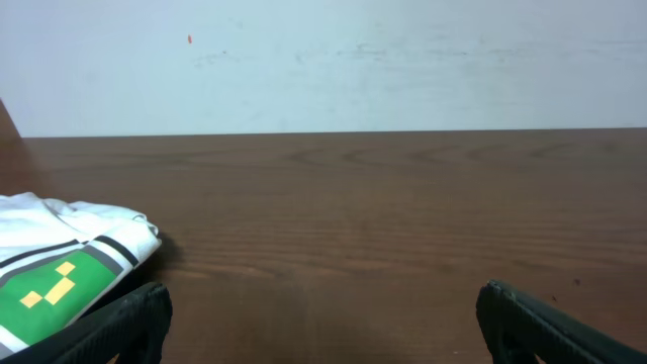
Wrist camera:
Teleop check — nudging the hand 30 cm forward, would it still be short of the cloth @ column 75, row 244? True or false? False.
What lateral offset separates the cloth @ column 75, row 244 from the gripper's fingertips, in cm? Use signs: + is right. -19.8
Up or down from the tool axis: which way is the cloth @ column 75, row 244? down
